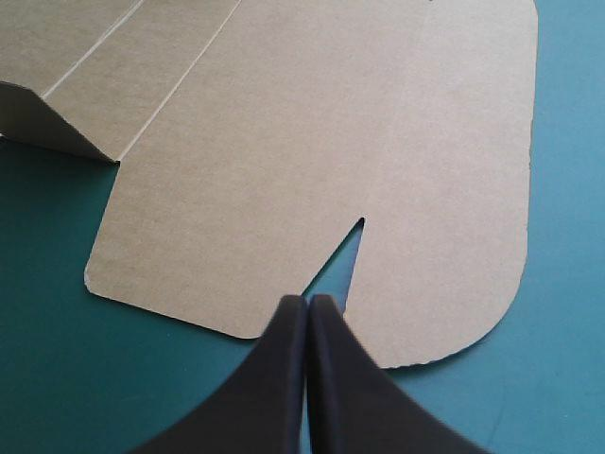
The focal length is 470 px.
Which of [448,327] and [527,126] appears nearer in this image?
[448,327]

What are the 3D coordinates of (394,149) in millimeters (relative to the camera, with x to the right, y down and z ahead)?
(66, -39, 332)

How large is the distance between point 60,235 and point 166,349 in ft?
0.344

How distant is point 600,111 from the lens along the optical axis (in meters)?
0.362

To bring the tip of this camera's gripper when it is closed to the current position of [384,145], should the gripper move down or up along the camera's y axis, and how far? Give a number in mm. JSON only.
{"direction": "up", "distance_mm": 75}

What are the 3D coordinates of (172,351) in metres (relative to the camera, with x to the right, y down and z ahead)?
(-0.068, 0.077, 0.249)

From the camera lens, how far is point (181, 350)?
0.816 ft

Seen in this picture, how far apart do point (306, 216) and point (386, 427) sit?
9.13 inches

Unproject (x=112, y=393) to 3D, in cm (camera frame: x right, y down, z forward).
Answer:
(-9.4, 9.4, 23.6)

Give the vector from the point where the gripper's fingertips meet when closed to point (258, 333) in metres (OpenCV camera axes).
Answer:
(-0.024, 0.037, 0.128)

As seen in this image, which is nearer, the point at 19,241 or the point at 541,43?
the point at 19,241

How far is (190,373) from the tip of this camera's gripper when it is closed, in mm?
144

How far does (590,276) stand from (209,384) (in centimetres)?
22.4

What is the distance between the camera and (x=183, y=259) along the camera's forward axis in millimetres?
276

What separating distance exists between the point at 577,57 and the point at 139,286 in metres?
0.393

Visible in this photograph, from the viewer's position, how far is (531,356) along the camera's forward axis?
0.247 m

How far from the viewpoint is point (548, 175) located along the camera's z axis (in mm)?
323

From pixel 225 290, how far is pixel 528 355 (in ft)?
0.545

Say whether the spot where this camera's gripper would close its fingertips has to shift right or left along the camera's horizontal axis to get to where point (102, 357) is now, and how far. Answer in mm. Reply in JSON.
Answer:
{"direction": "left", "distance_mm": 105}

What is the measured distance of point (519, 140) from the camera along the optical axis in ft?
1.126

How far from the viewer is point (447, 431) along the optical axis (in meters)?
0.065

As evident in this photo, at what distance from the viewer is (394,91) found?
373 millimetres

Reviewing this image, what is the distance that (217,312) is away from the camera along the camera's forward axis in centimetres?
25.7
